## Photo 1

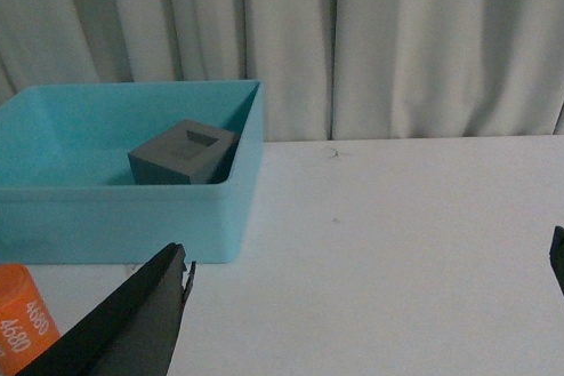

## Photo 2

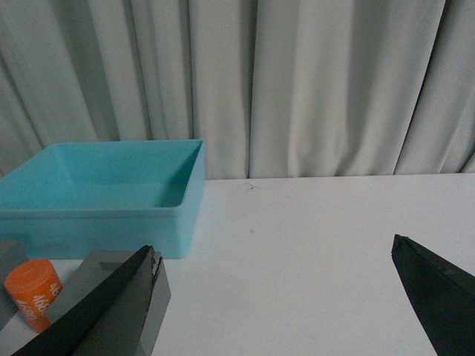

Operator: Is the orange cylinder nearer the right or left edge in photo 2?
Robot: left
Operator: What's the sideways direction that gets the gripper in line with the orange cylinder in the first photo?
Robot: left
